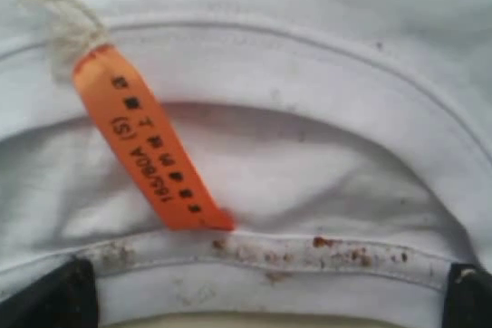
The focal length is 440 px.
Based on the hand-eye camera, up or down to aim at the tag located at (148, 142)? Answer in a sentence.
Camera frame says up.
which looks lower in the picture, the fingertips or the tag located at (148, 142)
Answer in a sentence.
The fingertips are lower in the picture.
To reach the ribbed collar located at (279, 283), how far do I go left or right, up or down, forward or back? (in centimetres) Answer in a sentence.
The ribbed collar located at (279, 283) is 0.1 cm right, 0.1 cm up and 0.4 cm forward.
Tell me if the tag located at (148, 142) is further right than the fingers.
nope
